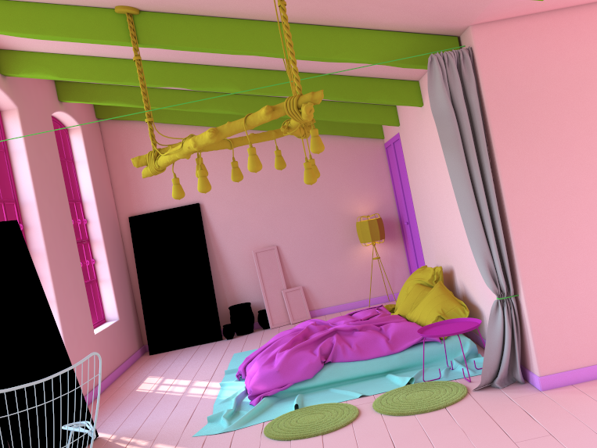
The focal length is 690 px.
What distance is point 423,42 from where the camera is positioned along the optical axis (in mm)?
5677

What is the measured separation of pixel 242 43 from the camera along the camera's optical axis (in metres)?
5.68

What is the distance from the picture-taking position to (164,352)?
10997 millimetres

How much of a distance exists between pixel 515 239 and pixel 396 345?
2.05 meters

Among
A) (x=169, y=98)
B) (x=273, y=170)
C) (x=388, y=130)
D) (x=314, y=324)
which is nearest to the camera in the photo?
(x=314, y=324)

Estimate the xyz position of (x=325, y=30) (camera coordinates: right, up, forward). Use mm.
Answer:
(226, 1593, 5674)

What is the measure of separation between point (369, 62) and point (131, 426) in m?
4.21

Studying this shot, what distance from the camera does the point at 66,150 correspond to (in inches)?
399

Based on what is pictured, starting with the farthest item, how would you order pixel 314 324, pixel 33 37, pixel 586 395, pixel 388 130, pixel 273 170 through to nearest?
pixel 273 170 → pixel 388 130 → pixel 314 324 → pixel 33 37 → pixel 586 395

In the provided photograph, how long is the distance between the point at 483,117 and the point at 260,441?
10.4 feet

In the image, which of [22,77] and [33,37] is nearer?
[33,37]

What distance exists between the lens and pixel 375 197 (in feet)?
37.4

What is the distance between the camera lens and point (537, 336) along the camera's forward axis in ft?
17.7

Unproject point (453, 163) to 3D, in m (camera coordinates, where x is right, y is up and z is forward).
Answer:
(1.24, 0.49, 5.49)

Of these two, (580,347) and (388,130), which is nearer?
(580,347)

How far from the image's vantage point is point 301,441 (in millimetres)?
5436

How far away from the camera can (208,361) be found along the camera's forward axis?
9.50 meters

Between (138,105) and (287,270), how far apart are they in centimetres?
365

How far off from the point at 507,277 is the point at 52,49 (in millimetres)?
5248

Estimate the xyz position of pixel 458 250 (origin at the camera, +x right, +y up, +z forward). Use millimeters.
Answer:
(1722, -286, 7374)

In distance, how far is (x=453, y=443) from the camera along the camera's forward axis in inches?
186

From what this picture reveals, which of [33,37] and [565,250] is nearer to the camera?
[565,250]

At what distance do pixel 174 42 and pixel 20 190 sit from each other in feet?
11.0
